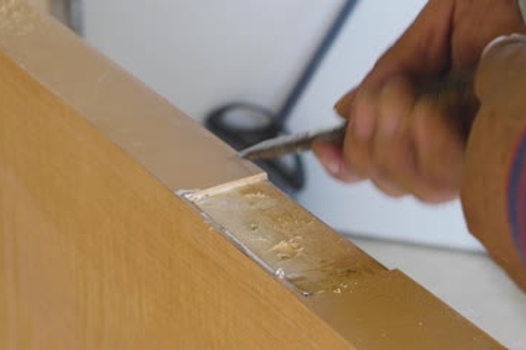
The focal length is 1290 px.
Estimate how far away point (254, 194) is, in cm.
63.1
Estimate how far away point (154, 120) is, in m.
0.685
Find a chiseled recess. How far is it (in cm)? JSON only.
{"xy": [284, 236], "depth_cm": 59.9}
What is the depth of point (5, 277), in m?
0.775
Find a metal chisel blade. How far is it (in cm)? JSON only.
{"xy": [290, 144], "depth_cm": 75.2}
